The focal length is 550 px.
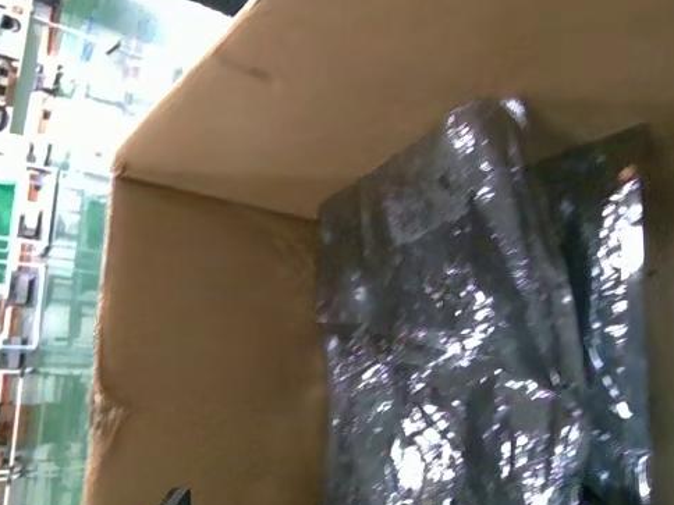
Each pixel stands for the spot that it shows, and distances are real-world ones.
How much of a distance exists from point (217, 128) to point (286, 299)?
10.6cm

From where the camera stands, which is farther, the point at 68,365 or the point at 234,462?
the point at 68,365

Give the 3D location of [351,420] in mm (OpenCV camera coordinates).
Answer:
(7, 78, 250)

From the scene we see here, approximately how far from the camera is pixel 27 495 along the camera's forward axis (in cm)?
510.7

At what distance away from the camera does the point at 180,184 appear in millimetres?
255

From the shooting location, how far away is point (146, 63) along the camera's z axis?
4174mm

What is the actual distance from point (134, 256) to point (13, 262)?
681.7 centimetres

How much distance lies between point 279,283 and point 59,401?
5182 millimetres

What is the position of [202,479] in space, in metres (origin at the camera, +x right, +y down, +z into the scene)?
(-0.061, 0.103, 0.245)

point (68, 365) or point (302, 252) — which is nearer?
point (302, 252)

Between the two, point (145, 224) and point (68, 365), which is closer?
point (145, 224)

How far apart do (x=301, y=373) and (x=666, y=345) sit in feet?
0.550

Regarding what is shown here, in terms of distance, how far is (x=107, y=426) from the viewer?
225 millimetres

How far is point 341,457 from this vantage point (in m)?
0.254

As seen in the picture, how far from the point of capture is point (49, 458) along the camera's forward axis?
183.49 inches

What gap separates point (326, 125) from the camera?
0.674 ft

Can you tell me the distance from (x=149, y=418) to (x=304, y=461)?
8.3 centimetres

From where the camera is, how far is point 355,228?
0.258 metres

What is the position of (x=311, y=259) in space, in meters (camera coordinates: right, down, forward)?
(-0.014, 0.004, 0.297)

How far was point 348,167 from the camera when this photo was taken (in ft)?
0.785

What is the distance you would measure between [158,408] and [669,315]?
8.38 inches
